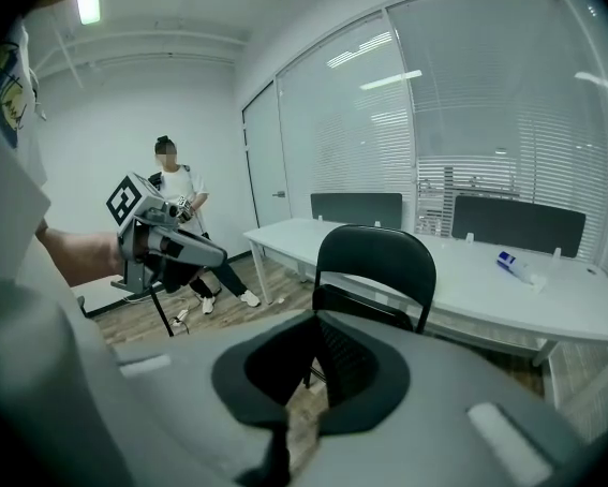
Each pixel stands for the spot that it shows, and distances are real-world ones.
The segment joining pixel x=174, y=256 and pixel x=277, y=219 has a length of 1.907 metres.
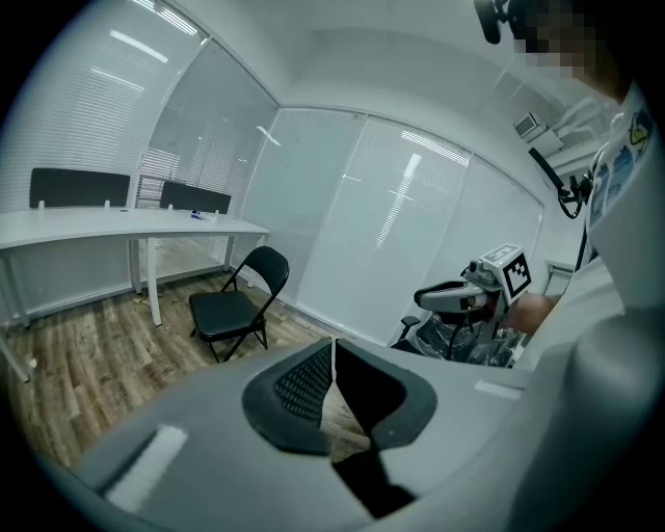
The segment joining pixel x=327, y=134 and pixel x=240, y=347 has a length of 2.216 metres.
